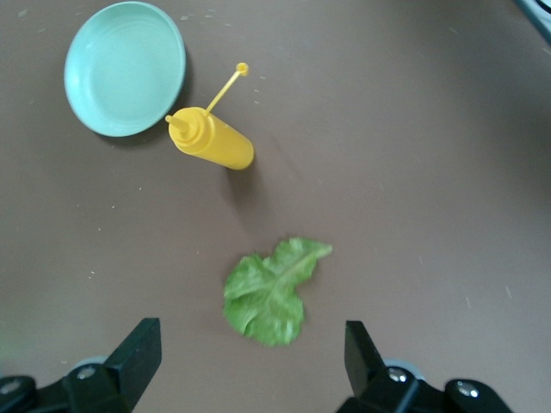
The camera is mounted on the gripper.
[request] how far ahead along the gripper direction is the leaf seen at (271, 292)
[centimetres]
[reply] 27.0 cm.
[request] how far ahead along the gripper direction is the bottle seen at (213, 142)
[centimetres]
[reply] 18.9 cm.
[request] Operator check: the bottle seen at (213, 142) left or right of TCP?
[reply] Left.
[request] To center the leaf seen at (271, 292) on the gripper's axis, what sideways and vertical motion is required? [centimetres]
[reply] Right: 0.5 cm, down: 8.3 cm.
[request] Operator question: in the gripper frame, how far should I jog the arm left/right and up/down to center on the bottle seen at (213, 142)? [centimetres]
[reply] Left: 5.3 cm, up: 10.5 cm.
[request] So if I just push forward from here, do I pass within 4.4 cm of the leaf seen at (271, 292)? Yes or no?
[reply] No.
